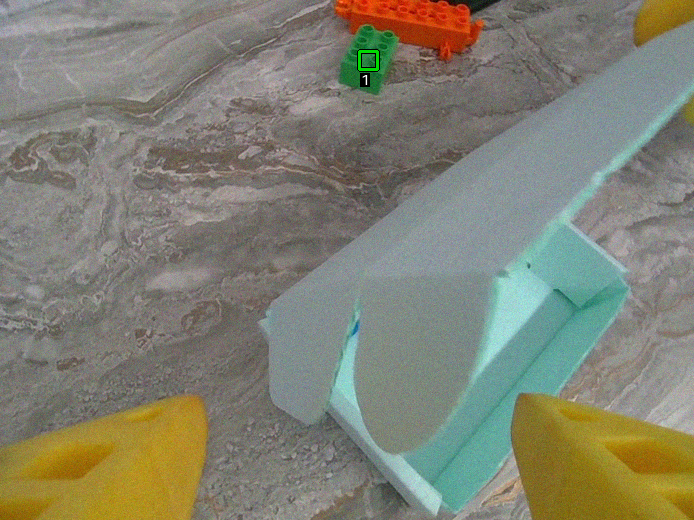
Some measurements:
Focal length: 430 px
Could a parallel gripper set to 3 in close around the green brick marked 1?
yes

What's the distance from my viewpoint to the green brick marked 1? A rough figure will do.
roughly 12 in

